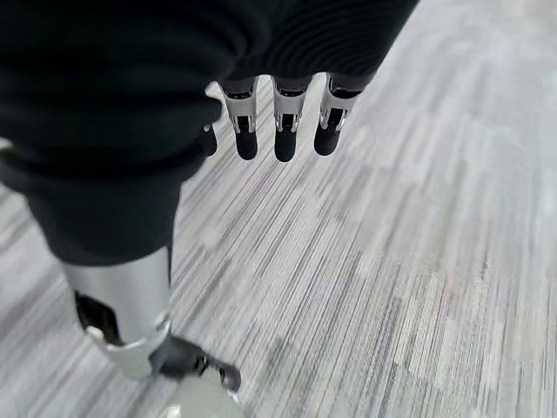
[request] Estimate how far from the lens point <336, 399> is. Measure in cm.
[reply] 56.9
[request] How far is point <320, 171> beyond point <329, 131> as seen from the camera? Measure in cm.
[reply] 61.6
[request] Say how far point <320, 171> is from point <336, 399>. Measure in cm.
[reply] 55.0
[request] Report the depth value at point <77, 251>. Measure in cm.
[reply] 10.3
[request] Judging from the image, how far is point <57, 217> from point <77, 251>? Measure in cm.
[reply] 1.8
[request] Give the depth of point <286, 274> relative to the camera. Measure in cm.
[reply] 64.7
